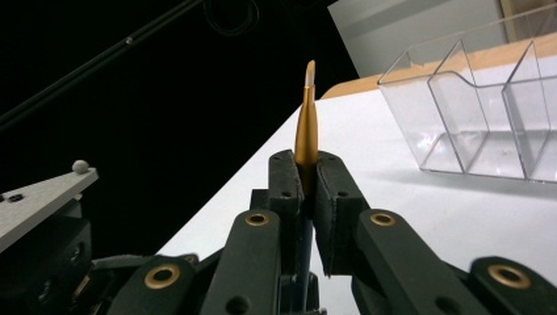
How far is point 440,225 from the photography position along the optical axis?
0.218m

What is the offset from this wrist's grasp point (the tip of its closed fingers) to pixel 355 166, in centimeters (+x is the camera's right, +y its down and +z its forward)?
(8.4, 0.1, 22.9)

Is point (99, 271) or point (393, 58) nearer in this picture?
point (99, 271)

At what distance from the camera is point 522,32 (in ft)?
0.638

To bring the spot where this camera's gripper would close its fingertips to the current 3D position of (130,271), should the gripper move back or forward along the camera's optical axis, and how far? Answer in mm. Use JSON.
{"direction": "forward", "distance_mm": 29}

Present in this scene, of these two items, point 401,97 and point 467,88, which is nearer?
point 467,88

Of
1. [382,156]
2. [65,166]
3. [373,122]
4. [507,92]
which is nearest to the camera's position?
[507,92]

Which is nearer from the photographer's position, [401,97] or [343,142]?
[401,97]

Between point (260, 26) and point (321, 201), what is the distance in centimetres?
139.0

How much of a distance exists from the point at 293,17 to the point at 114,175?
107.5 cm

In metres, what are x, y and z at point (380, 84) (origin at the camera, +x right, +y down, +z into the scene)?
(0.084, -0.060, 0.232)

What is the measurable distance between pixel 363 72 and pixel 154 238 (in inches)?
54.69

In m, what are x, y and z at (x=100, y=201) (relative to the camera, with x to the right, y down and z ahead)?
(-0.637, 0.156, 1.021)

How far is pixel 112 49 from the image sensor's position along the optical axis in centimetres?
101.0

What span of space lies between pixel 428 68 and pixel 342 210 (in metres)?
0.221

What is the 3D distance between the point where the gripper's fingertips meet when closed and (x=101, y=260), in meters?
0.110

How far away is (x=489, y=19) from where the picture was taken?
1.143 meters

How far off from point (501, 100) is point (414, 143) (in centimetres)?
8.3

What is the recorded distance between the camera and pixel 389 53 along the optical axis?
4.860 feet

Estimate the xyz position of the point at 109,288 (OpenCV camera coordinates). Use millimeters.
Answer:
(-76, 59, 129)

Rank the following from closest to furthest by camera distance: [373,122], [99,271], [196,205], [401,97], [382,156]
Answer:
[99,271], [401,97], [382,156], [373,122], [196,205]

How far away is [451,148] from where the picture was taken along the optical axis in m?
0.230

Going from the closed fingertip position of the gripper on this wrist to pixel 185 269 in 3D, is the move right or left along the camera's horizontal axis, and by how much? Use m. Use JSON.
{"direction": "left", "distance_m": 0.028}

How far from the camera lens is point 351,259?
0.081 metres

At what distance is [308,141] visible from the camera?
4.15 inches

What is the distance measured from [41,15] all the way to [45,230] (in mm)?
1149

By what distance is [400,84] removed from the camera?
8.65 inches
